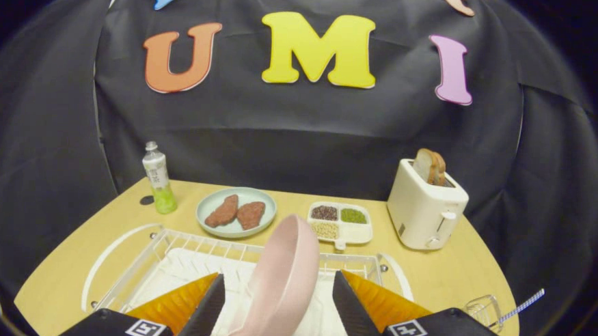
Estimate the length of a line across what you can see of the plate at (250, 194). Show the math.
Real size ~ 20.8 cm
Opposite edges: (196, 212), (275, 212)
Size in the image = 275 - 196 = 79 px
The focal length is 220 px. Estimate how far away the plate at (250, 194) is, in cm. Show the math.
Distance from the camera = focal length * real size / size in the image = 220 * 20.8 / 79 = 57.9 cm
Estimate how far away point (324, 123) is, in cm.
64.7
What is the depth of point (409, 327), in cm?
6.1
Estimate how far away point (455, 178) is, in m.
0.649
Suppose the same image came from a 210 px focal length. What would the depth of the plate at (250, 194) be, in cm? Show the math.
Distance from the camera = focal length * real size / size in the image = 210 * 20.8 / 79 = 55.3 cm
